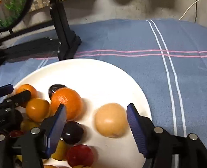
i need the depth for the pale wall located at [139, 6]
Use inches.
~28.4 in.

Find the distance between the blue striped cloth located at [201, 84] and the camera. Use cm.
~16.3 cm.

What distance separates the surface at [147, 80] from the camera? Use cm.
~19.6 cm.

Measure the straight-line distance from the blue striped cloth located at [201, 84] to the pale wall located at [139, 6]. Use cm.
~77.9 cm.

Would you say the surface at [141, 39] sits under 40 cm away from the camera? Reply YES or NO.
YES.

